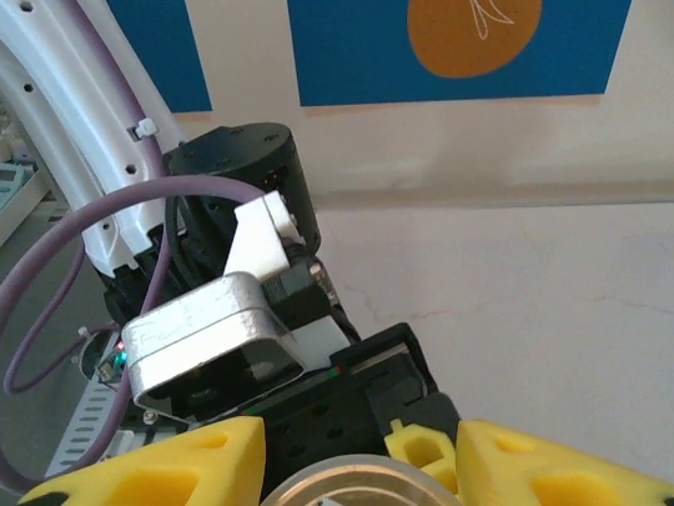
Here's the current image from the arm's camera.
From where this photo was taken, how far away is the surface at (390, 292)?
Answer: approximately 578 mm
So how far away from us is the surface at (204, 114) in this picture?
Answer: approximately 688 mm
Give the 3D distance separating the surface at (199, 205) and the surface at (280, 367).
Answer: approximately 105 mm
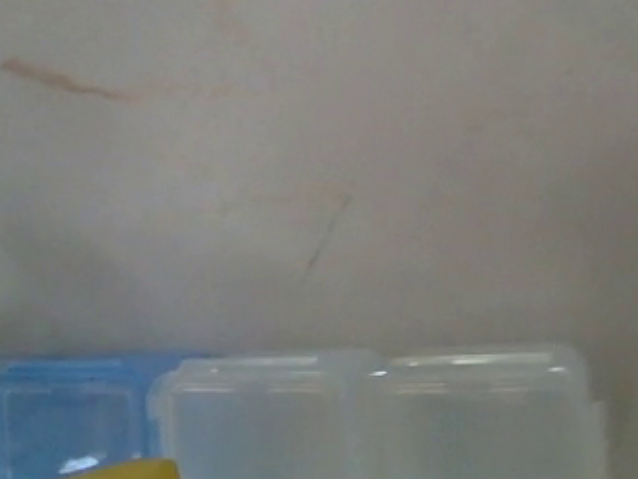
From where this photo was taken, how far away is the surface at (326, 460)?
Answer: approximately 98 mm
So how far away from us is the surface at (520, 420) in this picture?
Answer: approximately 91 mm
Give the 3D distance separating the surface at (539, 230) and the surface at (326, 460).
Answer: approximately 43 mm
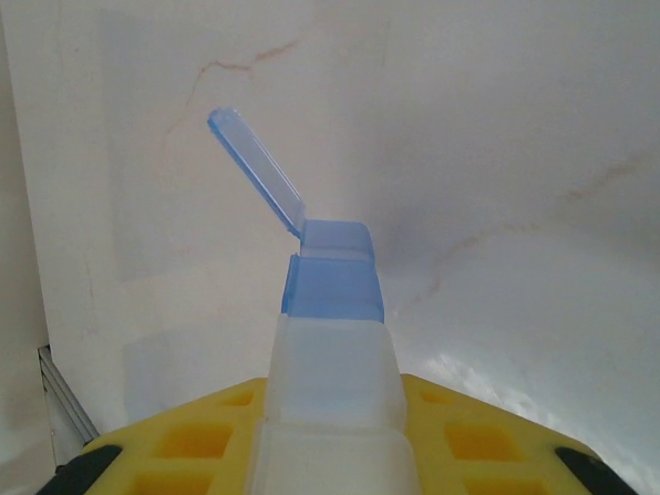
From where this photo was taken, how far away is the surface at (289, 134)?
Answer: approximately 179 mm
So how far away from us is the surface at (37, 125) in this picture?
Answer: approximately 439 mm
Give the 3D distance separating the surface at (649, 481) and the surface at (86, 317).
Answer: approximately 471 mm
